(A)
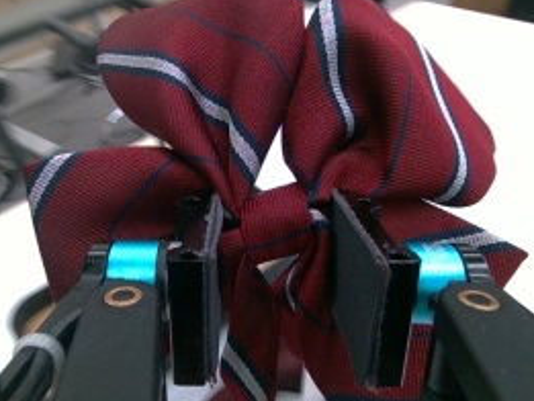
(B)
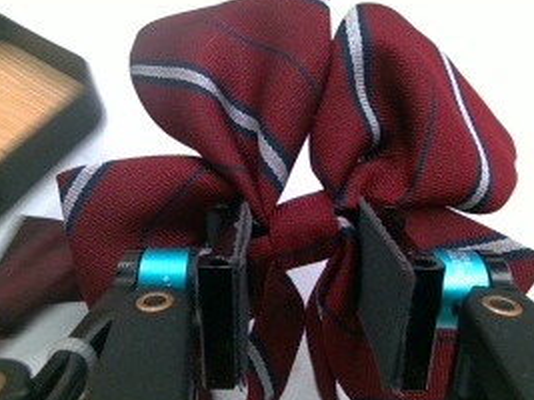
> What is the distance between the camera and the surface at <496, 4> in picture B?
It's 295 millimeters away.
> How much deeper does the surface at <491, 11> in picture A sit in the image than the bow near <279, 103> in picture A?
by 2050 millimeters
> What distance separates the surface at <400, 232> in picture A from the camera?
Looks like 100 millimeters.
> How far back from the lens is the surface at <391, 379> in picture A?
Looks like 78 millimeters.
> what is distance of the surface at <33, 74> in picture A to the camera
2115 millimeters.
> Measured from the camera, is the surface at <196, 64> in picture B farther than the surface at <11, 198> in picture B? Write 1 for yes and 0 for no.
0
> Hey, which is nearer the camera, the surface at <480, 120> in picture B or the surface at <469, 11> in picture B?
The surface at <480, 120> in picture B sits closer.
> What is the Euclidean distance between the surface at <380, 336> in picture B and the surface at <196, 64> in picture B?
Looks like 66 millimeters.
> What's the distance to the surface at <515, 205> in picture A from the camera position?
Estimated at 366 millimeters.
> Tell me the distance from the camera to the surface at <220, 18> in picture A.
I'd say 93 millimeters.
